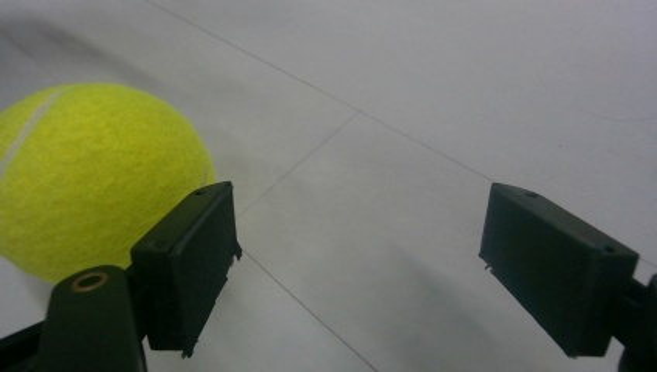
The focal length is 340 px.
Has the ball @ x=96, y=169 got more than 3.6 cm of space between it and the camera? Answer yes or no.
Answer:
yes
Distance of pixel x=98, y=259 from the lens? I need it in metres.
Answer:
0.093
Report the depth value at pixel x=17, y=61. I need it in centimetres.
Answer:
22.5
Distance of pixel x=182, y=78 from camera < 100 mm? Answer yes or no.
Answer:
no
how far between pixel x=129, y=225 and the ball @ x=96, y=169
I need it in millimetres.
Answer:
17
